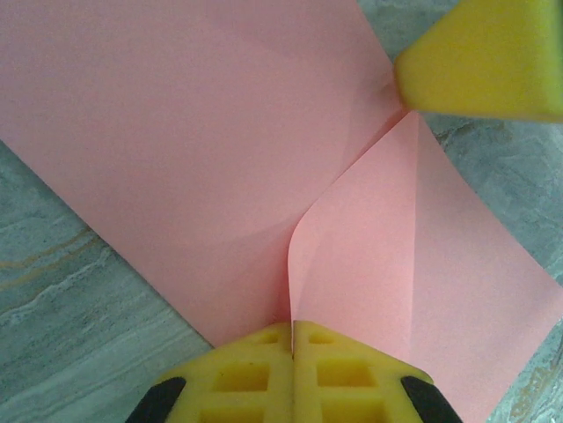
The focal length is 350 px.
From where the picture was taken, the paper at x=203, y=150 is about 8 cm away.
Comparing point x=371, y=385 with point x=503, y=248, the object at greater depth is point x=503, y=248.
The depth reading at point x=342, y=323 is 10 cm.
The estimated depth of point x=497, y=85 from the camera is 7 cm.
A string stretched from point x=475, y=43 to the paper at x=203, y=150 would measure 7 cm.
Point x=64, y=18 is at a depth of 7 cm.
